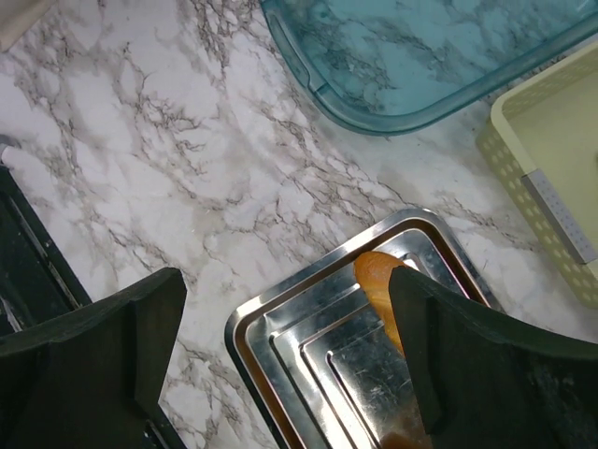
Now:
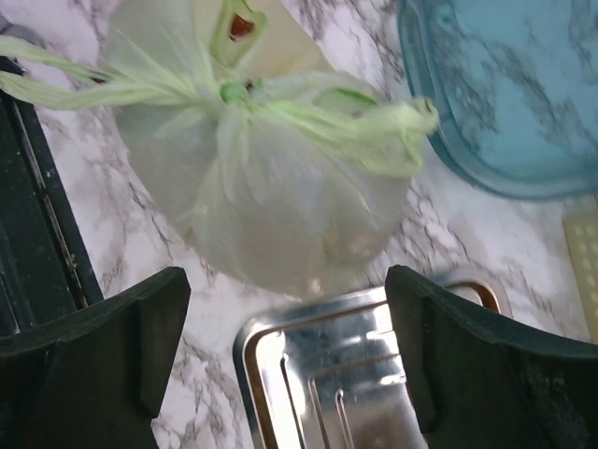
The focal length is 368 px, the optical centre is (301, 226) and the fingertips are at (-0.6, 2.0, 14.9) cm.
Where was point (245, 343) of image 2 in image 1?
[233, 333]
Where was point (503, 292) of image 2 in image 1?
[442, 221]
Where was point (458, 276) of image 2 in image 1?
[400, 220]
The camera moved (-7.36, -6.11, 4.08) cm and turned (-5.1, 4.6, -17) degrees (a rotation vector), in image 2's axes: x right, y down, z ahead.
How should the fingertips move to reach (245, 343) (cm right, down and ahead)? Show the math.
Match in image 1: (233, 333)
Lens distortion: small
With the camera's turn undone = (233, 333) rotated by (5.1, -4.6, 17) degrees = (180, 272)
Disparity in y = 272 - 343 = -71 px
Pixels from centre = 272 - 226 = 46 px
Depth = (focal length * move down - pixels from centre * move ahead) / disparity = (368 * (-6.11) - 46 * 4.08) / (-71) = (-2248.48 - 187.68) / (-71) = -2436.16 / (-71) = 34.3 cm
Right of the camera = (x - centre x) * depth / focal length = (245 - 301) * 34.3 / 368 = -5.2 cm
Down from the camera = (y - centre y) * depth / focal length = (343 - 226) * 34.3 / 368 = 10.9 cm
From the fingertips = (right, down, depth) - fingertips = (-5.2, 10.9, 34.3) - (-0.6, 2.0, 14.9) = (-4.6, 8.9, 19.4) cm
Would the fingertips close on that exact spot? no
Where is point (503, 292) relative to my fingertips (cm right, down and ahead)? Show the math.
Match in image 1: (442, 221)
Lens distortion: small
With the camera's turn undone = (442, 221) rotated by (5.1, -4.6, 17) degrees = (410, 225)
Disparity in x = 410 - 503 = -93 px
Pixels from centre = 410 - 301 = 109 px
Depth = (focal length * move right - pixels from centre * move ahead) / disparity = (368 * (-7.36) - 109 * 4.08) / (-93) = (-2708.48 - 444.72) / (-93) = -3153.2 / (-93) = 33.9 cm
Right of the camera = (x - centre x) * depth / focal length = (503 - 301) * 33.9 / 368 = 18.6 cm
Down from the camera = (y - centre y) * depth / focal length = (292 - 226) * 33.9 / 368 = 6.1 cm
From the fingertips = (right, down, depth) - fingertips = (18.6, 6.1, 33.9) - (-0.6, 2.0, 14.9) = (19.2, 4.1, 19.0) cm
Would the fingertips close on that exact spot? no
